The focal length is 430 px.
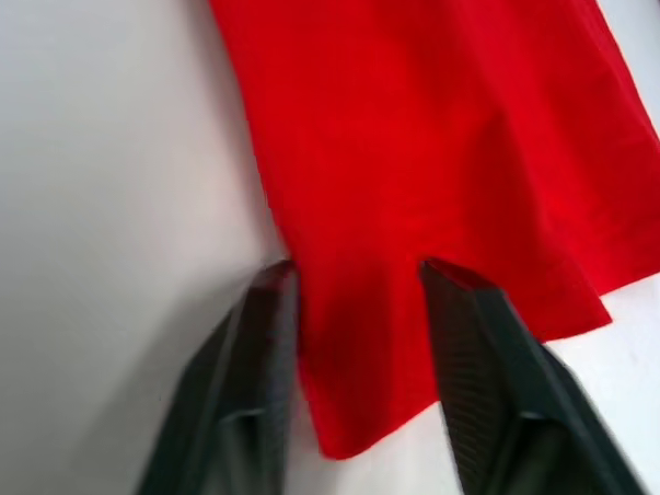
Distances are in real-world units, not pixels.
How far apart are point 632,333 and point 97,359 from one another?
7.20 inches

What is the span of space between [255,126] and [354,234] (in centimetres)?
3.6

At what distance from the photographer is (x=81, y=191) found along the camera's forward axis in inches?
3.29

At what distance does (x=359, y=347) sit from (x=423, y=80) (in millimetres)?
88

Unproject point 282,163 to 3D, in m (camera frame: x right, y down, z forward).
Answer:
(-0.011, -0.020, 0.103)

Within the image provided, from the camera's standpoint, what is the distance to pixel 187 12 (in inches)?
4.14

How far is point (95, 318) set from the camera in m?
0.079

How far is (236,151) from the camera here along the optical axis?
10.3cm

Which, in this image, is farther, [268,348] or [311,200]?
[311,200]

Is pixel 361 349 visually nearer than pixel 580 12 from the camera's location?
Yes

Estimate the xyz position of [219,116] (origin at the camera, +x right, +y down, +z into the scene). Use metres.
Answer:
(-0.027, -0.031, 0.102)

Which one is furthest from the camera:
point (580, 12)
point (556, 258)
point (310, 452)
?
point (580, 12)

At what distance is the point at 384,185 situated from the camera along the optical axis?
0.380 ft

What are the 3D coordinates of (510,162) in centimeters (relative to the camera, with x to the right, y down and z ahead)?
(5.9, -2.8, 13.7)

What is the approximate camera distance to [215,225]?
96mm

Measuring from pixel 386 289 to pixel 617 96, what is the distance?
14.1 centimetres

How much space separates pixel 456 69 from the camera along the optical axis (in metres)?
0.138

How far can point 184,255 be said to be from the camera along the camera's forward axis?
0.299ft

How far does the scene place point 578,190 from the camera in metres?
0.161

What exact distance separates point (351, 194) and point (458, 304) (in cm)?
4.2

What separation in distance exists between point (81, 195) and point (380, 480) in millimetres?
88

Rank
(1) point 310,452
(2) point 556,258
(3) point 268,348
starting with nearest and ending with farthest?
1. (3) point 268,348
2. (1) point 310,452
3. (2) point 556,258

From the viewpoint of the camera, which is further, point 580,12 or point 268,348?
point 580,12
